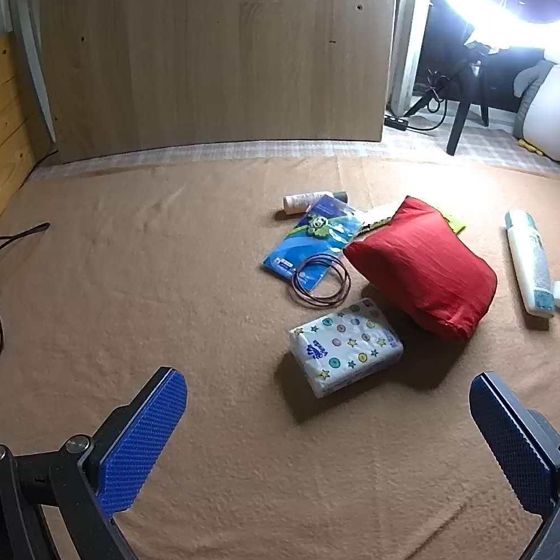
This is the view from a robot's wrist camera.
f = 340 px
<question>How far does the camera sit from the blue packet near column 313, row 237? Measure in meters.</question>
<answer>0.347 meters.</answer>
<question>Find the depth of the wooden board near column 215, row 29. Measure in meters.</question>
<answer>0.372 meters.</answer>
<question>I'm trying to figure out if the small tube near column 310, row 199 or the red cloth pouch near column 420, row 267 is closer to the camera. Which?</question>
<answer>The red cloth pouch.</answer>
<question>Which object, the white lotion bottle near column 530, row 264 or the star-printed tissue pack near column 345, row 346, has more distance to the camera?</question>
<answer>The white lotion bottle.</answer>
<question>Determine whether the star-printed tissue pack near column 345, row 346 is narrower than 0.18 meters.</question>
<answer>Yep.</answer>
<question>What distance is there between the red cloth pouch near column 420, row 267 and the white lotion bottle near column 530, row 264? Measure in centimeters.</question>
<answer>15.8 centimeters.</answer>
